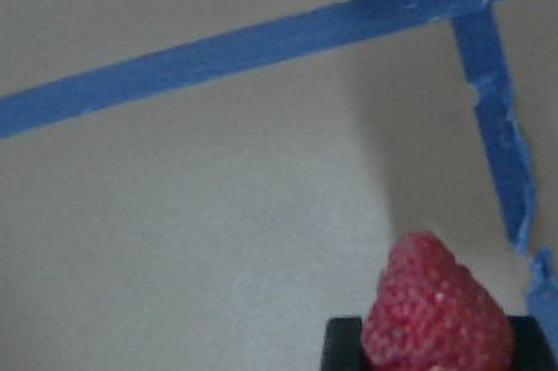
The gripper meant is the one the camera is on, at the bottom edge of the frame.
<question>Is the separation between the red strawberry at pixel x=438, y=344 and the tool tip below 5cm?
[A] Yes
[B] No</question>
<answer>A</answer>
